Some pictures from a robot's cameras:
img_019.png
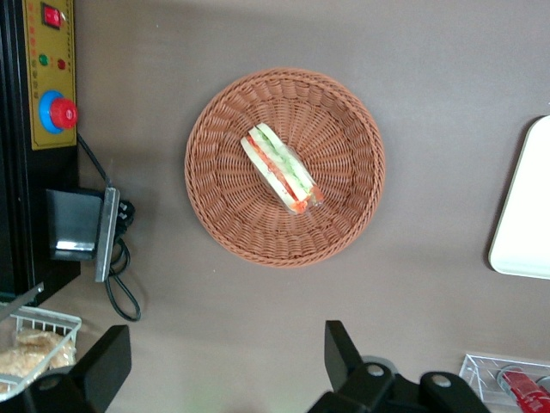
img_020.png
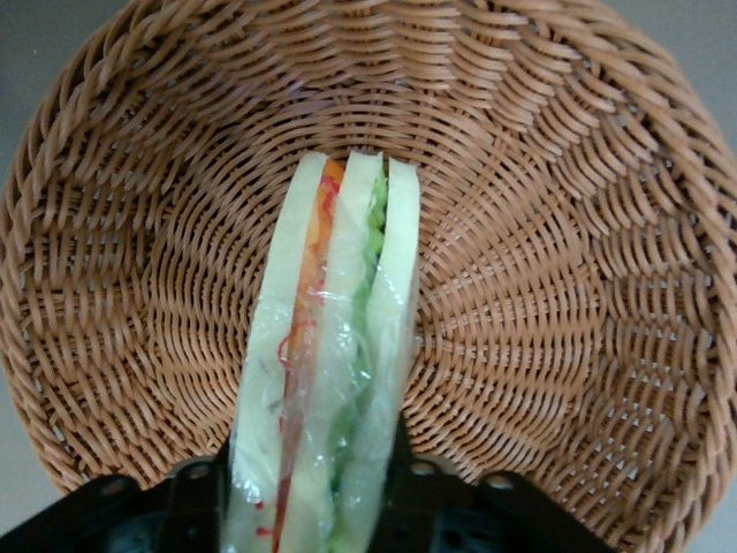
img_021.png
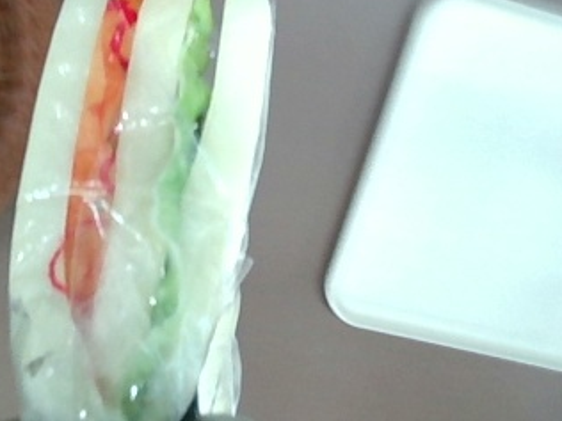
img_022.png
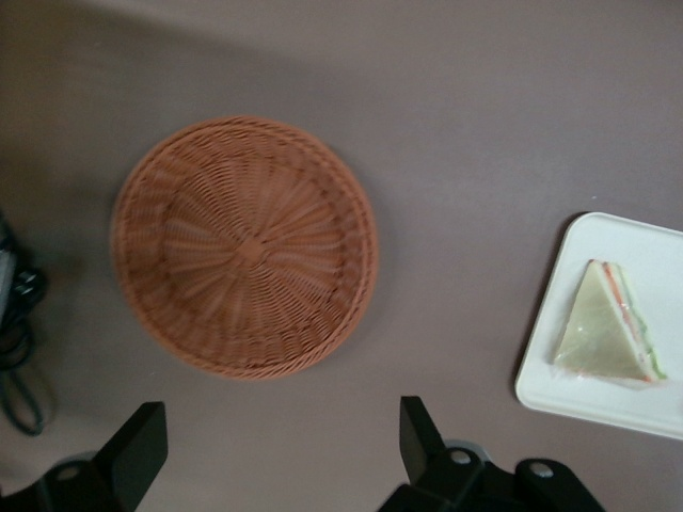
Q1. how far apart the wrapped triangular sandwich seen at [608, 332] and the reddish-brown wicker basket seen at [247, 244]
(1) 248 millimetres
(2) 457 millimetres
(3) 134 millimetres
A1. 2

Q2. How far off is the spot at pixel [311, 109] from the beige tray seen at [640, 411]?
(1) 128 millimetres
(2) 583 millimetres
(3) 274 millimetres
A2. 2

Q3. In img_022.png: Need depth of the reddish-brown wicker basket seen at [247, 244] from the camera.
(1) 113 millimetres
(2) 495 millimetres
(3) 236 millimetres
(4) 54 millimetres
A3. 2

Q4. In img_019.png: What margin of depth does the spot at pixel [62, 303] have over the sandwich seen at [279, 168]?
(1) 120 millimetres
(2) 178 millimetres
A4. 2

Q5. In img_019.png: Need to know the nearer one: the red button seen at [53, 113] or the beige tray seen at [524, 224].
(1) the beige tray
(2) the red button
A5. 2

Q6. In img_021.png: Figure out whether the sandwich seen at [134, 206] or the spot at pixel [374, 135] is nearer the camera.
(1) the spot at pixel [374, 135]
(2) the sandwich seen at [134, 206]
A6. 2

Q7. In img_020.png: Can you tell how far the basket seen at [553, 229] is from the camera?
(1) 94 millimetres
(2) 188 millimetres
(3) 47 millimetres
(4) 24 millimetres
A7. 2

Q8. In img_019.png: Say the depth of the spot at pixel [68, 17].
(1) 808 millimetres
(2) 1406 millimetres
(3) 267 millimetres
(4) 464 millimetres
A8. 4

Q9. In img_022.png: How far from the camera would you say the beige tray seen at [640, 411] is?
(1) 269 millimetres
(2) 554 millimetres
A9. 2

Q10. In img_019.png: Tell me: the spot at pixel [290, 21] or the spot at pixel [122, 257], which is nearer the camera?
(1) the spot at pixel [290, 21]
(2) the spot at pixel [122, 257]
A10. 1

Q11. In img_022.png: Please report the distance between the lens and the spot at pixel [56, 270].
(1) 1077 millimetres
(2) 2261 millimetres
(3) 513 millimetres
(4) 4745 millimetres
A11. 3

